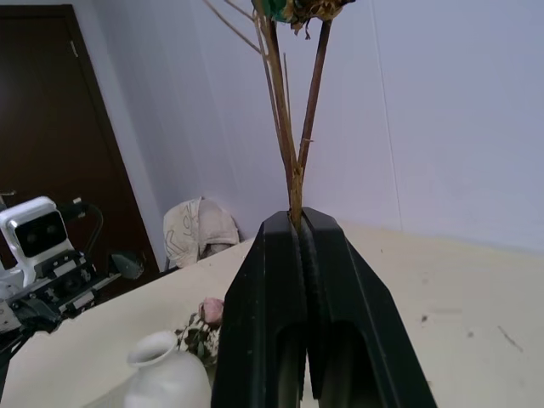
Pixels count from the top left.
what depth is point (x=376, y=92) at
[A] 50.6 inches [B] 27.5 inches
[B]
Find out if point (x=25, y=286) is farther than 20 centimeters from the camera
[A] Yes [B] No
[A]
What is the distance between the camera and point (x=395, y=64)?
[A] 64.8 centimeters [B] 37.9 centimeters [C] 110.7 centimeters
[A]
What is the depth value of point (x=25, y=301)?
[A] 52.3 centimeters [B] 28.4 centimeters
[B]
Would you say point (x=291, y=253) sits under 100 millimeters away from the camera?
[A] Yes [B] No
[A]
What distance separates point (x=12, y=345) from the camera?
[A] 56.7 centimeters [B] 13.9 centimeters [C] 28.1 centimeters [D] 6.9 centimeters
[C]
